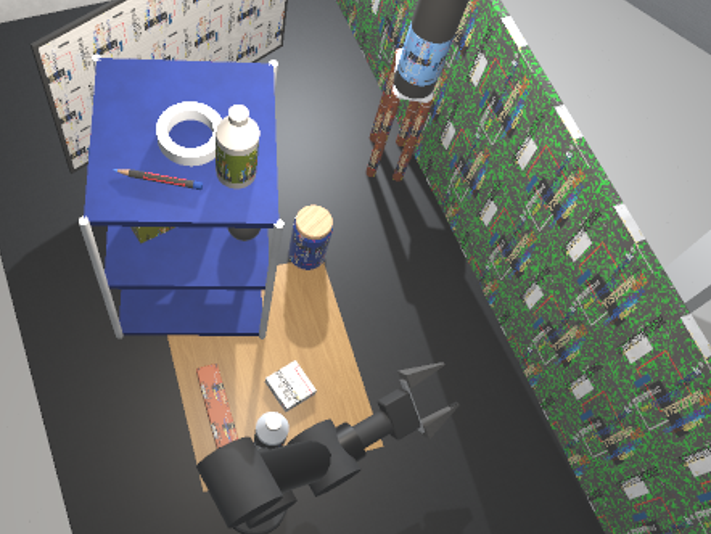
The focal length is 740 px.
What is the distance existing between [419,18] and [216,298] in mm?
692

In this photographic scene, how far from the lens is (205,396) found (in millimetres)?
1482

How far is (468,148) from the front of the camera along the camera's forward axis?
165.1cm

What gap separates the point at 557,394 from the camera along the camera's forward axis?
157.2 centimetres

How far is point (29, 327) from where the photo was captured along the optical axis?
1.524m

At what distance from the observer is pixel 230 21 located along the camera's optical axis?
160.7 cm

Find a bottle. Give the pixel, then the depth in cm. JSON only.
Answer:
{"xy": [433, 28], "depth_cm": 143.6}

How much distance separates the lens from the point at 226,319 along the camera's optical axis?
1594 millimetres

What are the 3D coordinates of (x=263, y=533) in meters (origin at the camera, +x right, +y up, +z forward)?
(-0.177, -0.513, 1.383)

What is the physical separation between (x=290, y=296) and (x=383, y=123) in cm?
43.2

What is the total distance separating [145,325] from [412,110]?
2.593 feet

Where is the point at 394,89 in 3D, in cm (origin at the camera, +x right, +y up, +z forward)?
(7.7, 36.5, 160.4)

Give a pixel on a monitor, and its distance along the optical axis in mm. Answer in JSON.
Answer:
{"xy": [174, 23], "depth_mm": 1476}

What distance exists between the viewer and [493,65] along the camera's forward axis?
148.9cm

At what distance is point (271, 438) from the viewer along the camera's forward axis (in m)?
1.399
